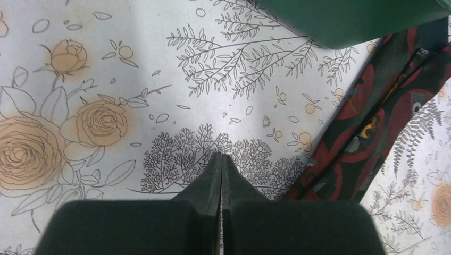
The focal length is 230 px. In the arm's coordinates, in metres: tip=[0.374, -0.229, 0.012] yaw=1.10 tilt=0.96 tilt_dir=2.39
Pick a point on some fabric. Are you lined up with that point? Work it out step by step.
Fabric: pixel (395, 86)
Going straight down, the gripper lands at: (220, 158)
Offset right in the image: about 0.161 m
Offset up in the image: about 0.060 m
Image right, in the arm's axes = (cos(yaw), sin(yaw)) = (cos(1.10), sin(1.10)) = (0.454, 0.891)
Image up, in the arm's axes = (-sin(yaw), cos(yaw)) = (-0.891, 0.454)
Move = offset right * image right + offset up * image up = 0.161 * (0.454, 0.891) + 0.060 * (-0.891, 0.454) = (0.020, 0.171) m
New position = tip + move = (0.374, -0.229) + (0.020, 0.171) = (0.394, -0.058) m
Distance to move = sqrt(0.020^2 + 0.171^2) = 0.172 m
Lined up (within 0.02 m)? 0.172 >= 0.02, so no
